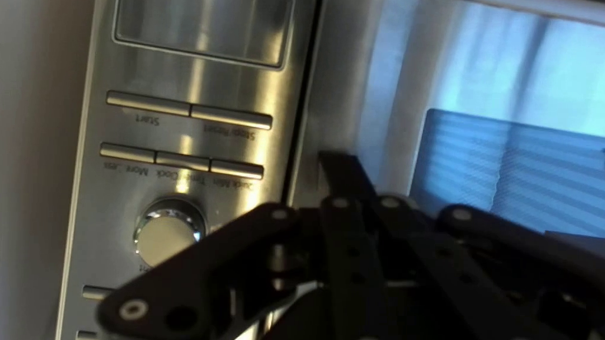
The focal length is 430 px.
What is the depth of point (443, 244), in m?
0.100
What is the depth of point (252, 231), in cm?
11.1
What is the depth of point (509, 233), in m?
0.112
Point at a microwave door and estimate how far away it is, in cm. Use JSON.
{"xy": [456, 79], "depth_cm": 17.5}
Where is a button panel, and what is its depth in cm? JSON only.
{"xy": [191, 82], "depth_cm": 17.0}
